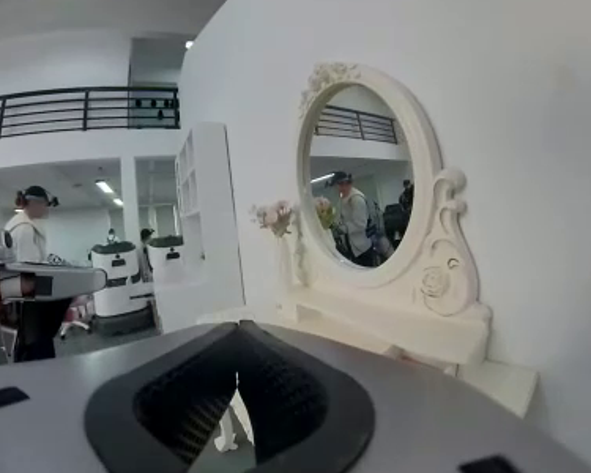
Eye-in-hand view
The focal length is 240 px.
<question>How much farther off is the surface at (155, 148) than the surface at (356, 167)? Answer in a sentence.</question>
<answer>The extra depth of the surface at (155, 148) over the surface at (356, 167) is 6.9 ft.</answer>
<question>Checking: how far is the surface at (118, 37) from the table located at (396, 330)? Answer in a sentence.</question>
<answer>The vector from the surface at (118, 37) to the table located at (396, 330) has a length of 17.4 ft.</answer>
<question>Say the depth of the table located at (396, 330). Answer in a sentence.</question>
<answer>The table located at (396, 330) appears at a camera distance of 1.7 ft.</answer>
<question>Distance, the surface at (161, 112) to the surface at (215, 163)? Answer in a sentence.</question>
<answer>The vector from the surface at (161, 112) to the surface at (215, 163) has a length of 8.3 ft.</answer>
<question>Which is nearer in depth, the surface at (245, 163) or the surface at (161, 112)? Answer in a sentence.</question>
<answer>For the surface at (245, 163) versus the surface at (161, 112), closer to the camera is the surface at (245, 163).</answer>
<question>depth of the surface at (215, 163)
Answer in a sentence.</question>
<answer>The picture puts the surface at (215, 163) at a depth of 4.9 ft.</answer>
